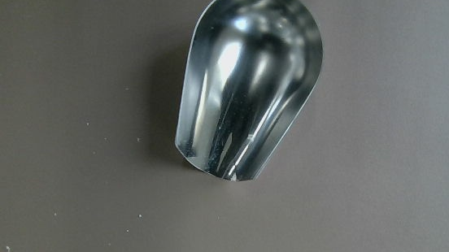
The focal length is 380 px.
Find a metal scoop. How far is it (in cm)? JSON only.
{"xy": [254, 66], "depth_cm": 29.8}
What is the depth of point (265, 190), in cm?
32.1
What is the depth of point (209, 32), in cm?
28.2
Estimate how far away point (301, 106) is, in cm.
28.8
